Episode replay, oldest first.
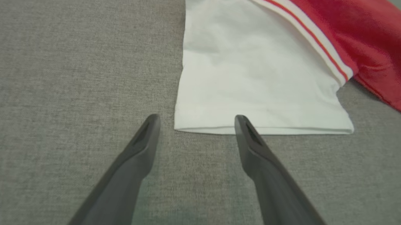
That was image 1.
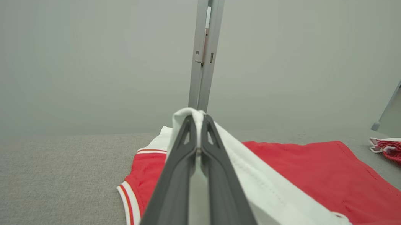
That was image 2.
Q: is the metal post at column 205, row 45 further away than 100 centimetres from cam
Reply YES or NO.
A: NO
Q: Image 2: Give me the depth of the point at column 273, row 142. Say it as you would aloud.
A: thirty-eight centimetres
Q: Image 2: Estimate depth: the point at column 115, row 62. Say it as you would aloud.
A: fifty-seven centimetres
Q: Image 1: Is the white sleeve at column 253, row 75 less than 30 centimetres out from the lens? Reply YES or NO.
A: YES
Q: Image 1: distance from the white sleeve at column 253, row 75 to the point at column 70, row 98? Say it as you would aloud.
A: thirteen centimetres
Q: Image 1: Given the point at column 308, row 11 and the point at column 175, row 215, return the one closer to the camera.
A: the point at column 175, row 215
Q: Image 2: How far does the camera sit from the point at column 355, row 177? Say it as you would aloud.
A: thirty-two centimetres
